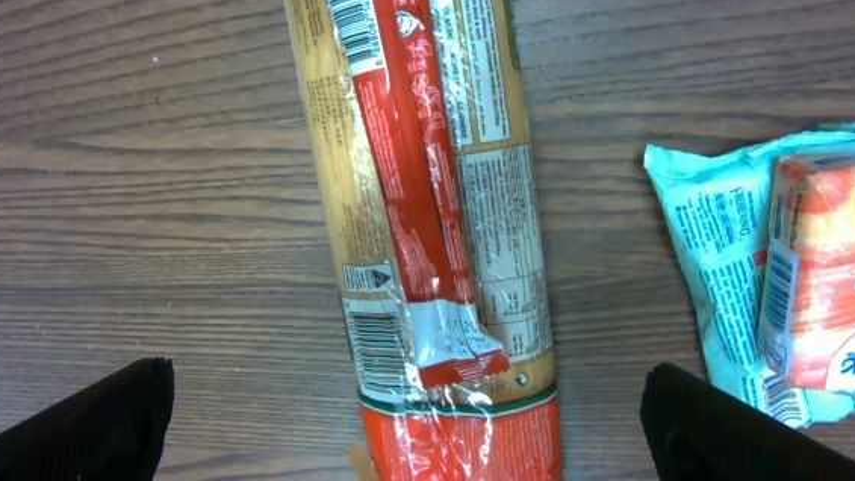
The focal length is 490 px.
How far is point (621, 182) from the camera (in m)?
0.198
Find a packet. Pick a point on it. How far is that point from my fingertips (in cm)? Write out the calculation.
Where the fingertips would meet: pixel (409, 387), depth ~ 9.5 cm
Packet: pixel (830, 307), depth ~ 14.9 cm
Ahead = object depth - fingertip depth = 14.9 - 9.5 = 5.4 cm
Right of the fingertips ~ 12.9 cm
Down from the fingertips ~ -0.4 cm
Distance = sqrt(ahead**2 + right**2 + down**2) = sqrt(5.4**2 + 12.9**2 + (-0.4)**2) = 14.0 cm
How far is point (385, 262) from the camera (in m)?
0.183
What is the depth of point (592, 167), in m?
0.199
